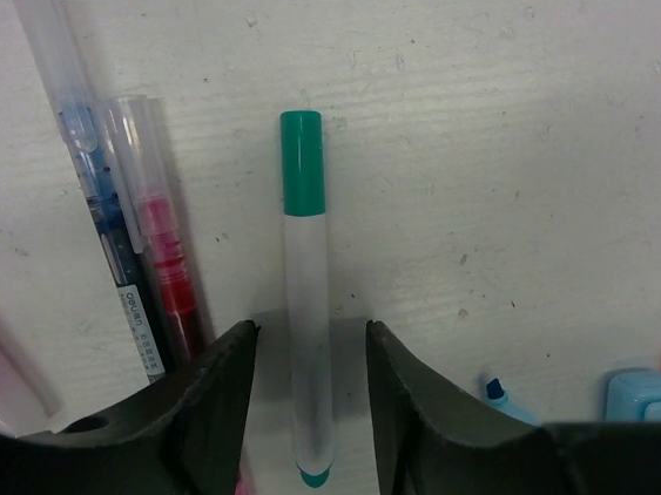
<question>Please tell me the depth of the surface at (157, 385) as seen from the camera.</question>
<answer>about 9cm</answer>
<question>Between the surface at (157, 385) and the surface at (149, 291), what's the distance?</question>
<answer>about 5cm</answer>
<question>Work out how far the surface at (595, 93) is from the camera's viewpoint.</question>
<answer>about 14cm</answer>
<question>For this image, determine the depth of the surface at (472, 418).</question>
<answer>about 8cm</answer>
